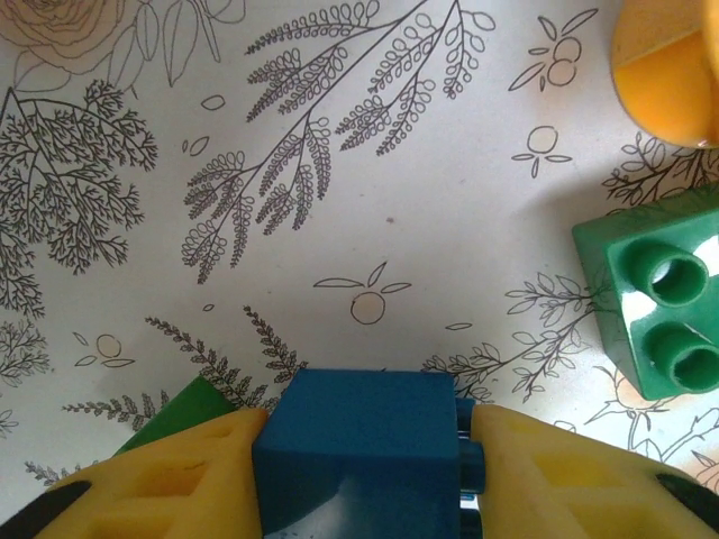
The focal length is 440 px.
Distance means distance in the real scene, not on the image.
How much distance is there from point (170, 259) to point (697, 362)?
0.371 feet

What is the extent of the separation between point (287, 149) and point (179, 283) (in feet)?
0.145

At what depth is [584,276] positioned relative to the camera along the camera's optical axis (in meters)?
0.094

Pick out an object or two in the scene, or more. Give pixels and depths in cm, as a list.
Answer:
- green brick (657, 313): 7.5 cm
- orange brick (672, 67): 6.9 cm

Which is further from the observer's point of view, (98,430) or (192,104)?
(98,430)

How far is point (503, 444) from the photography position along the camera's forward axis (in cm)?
7.4

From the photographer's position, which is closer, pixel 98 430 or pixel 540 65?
pixel 540 65

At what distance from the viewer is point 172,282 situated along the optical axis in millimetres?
111

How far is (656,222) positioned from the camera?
74mm

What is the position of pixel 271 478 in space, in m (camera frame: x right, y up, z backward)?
(-0.017, -0.039, -0.082)

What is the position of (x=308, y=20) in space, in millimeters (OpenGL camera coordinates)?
(-11, 52, -90)

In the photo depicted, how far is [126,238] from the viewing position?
0.360 ft

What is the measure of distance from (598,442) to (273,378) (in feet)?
0.245

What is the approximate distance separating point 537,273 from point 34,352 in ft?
0.451

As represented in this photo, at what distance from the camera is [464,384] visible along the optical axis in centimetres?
10.5

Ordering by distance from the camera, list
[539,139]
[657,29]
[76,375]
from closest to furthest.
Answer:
[657,29] → [539,139] → [76,375]

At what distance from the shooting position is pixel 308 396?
0.098 m

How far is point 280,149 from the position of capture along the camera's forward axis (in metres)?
0.098
